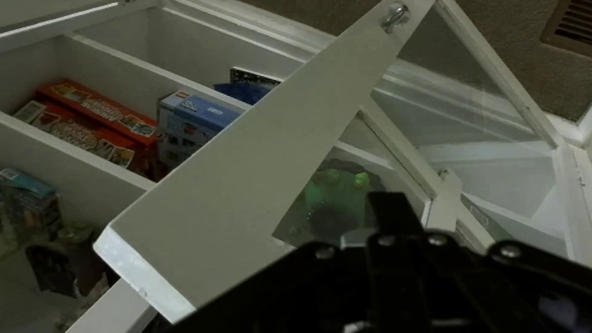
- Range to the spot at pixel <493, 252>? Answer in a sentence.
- By my estimate, the spot at pixel <493, 252> is 12.1 cm from the camera.
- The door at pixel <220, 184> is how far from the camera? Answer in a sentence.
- The z-distance from the camera to the door at pixel <220, 184> is 23.5 cm.
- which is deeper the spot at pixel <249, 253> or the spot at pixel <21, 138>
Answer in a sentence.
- When the spot at pixel <249, 253> and the spot at pixel <21, 138> are compared by camera distance, the farther is the spot at pixel <21, 138>.
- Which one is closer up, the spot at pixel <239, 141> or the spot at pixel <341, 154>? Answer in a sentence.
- Of the spot at pixel <239, 141> and the spot at pixel <341, 154>, the one in front from the camera's view is the spot at pixel <239, 141>.
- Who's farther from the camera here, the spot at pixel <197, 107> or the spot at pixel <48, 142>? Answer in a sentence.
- Of the spot at pixel <197, 107> and the spot at pixel <48, 142>, the one with the larger depth is the spot at pixel <197, 107>.
